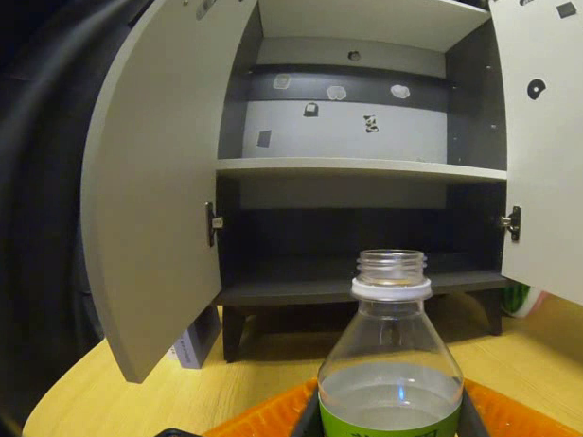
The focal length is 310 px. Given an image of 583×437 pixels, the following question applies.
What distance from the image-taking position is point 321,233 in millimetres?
652

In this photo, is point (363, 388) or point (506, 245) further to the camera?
point (506, 245)

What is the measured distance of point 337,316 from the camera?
0.545m

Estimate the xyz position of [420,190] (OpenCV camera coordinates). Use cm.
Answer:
(28.6, -7.7, 63.5)

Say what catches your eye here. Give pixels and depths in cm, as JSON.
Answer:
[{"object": "cabinet", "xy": [364, 162], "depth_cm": 39.9}, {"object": "uncapped bottle", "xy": [390, 408], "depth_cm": 8.6}]

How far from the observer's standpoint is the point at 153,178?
23.0 centimetres

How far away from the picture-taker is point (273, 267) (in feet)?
1.827

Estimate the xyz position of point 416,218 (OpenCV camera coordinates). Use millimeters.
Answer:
(282, -2, 642)

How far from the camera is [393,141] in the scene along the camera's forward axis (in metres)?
0.655

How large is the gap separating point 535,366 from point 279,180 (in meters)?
0.611

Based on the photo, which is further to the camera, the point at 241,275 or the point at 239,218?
the point at 239,218

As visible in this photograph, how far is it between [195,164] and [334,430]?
30.8 cm

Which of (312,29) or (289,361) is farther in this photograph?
(312,29)

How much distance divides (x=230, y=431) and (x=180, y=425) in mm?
276

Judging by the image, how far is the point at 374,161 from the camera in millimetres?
399

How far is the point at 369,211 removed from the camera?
0.644 meters

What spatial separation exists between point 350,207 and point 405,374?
1.858 ft

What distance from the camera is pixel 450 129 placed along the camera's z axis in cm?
62.5
